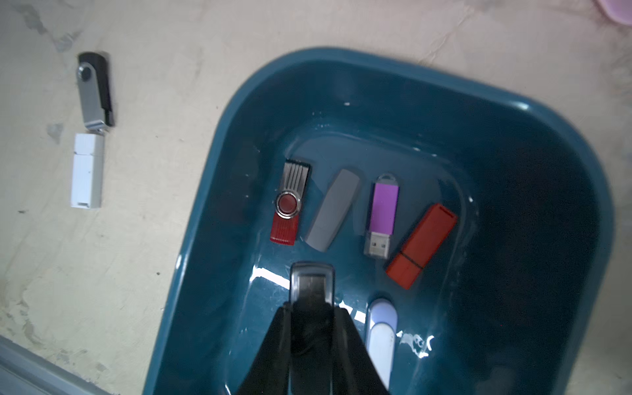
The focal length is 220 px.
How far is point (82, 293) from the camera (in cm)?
18.7
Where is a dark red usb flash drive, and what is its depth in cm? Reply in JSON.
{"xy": [437, 223], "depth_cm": 14.7}
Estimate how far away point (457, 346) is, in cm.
14.2
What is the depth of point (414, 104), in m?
0.110
